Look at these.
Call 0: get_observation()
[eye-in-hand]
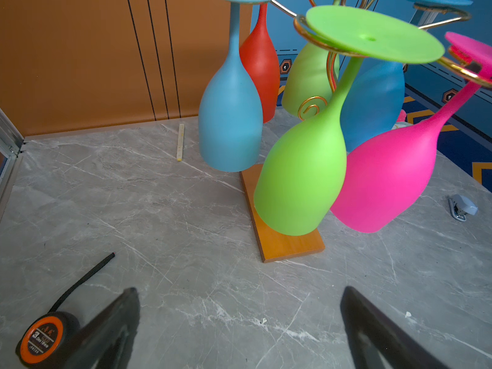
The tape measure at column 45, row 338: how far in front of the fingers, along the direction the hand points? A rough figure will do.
9 centimeters
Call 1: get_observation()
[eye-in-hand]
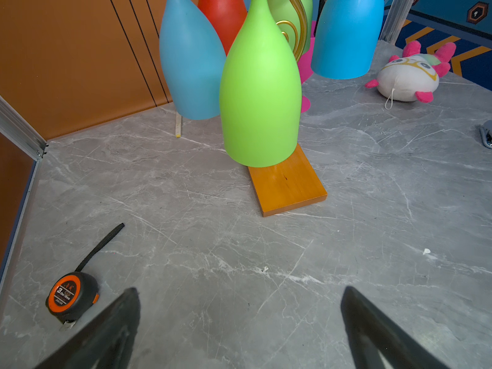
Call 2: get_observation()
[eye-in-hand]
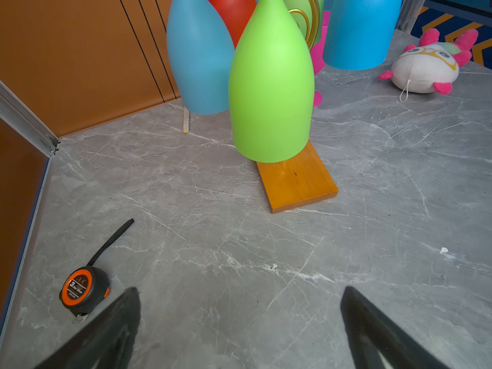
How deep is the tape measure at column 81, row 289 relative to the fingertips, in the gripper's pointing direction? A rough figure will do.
14 centimeters
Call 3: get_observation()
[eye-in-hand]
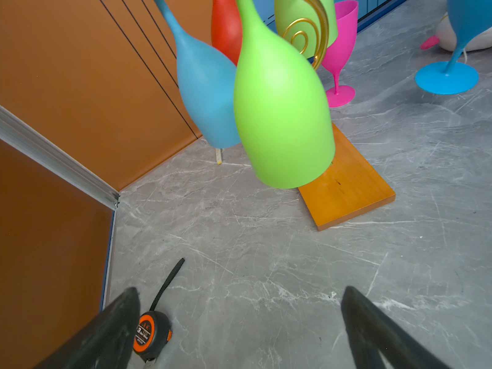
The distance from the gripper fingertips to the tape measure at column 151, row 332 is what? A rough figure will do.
31 centimeters
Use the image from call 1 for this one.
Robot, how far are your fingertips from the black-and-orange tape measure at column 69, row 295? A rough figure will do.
33 centimeters
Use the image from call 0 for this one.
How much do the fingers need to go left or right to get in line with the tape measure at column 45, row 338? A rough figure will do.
left: 24 centimeters
